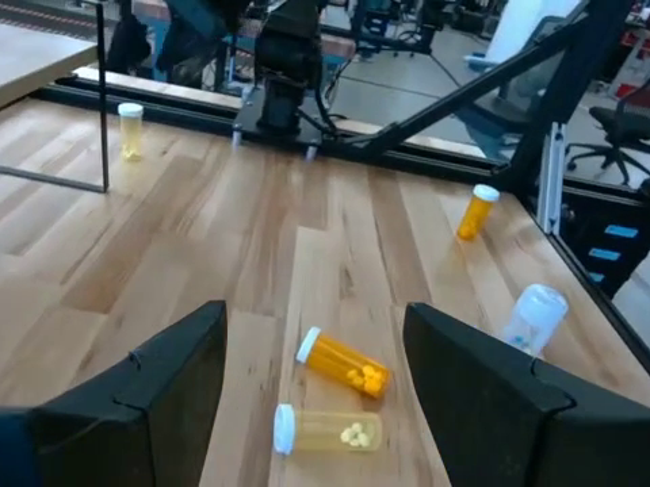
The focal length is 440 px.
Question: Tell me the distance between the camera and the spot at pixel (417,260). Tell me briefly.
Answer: The spot at pixel (417,260) sits about 18.2 inches away.

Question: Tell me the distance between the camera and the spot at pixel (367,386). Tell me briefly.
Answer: The spot at pixel (367,386) sits about 11.9 inches away.

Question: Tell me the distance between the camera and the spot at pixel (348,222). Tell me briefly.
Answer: The spot at pixel (348,222) sits about 19.5 inches away.

